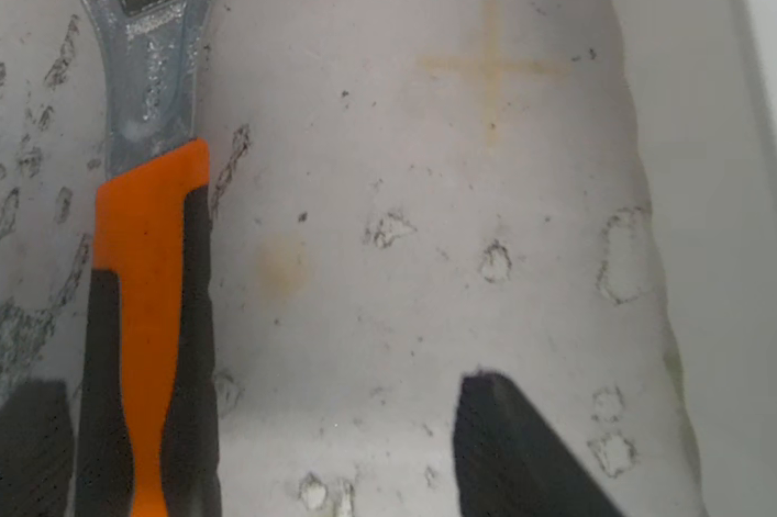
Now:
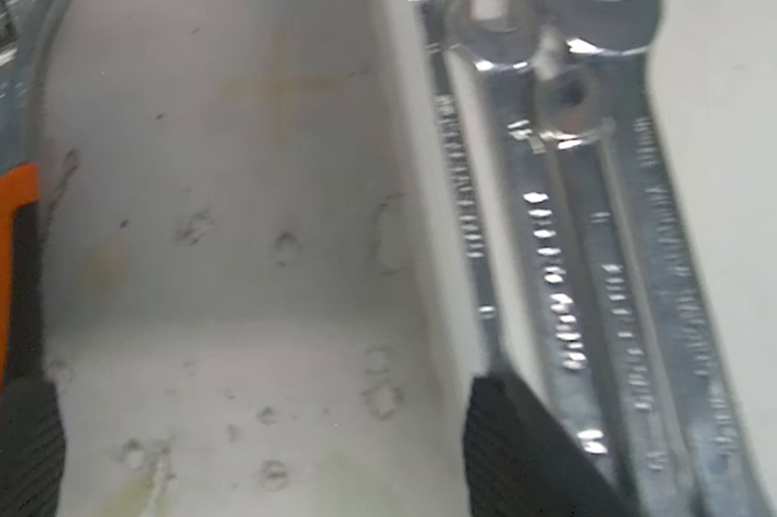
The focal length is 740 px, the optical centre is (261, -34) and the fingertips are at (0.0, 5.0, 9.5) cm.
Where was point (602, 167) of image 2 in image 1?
out of view
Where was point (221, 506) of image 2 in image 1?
out of view
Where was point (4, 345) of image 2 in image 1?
[175, 353]
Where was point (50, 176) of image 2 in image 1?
[218, 155]
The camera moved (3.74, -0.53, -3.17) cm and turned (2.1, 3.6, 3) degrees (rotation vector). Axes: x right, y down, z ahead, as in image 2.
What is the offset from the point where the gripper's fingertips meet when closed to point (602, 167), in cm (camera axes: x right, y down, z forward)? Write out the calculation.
Match in image 1: out of view, so can't triangulate
Estimated depth ≈ 19.6 cm
Right of the camera ≈ 9.1 cm
Down from the camera ≈ 5.0 cm
From the fingertips = (right, down, depth) - fingertips = (9.1, 5.0, 19.6) - (0.0, 5.0, 9.5) = (9.1, 0.0, 10.1) cm
Would closing now pinch that exact spot? no
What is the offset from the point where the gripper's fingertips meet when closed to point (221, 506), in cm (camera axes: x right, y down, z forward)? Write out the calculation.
Match in image 1: out of view, so can't triangulate
Estimated depth ≈ 17.5 cm
Right of the camera ≈ -0.9 cm
Down from the camera ≈ 11.9 cm
From the fingertips = (right, down, depth) - fingertips = (-0.9, 11.9, 17.5) - (0.0, 5.0, 9.5) = (-0.9, 6.9, 8.0) cm
Would closing now pinch that exact spot? no
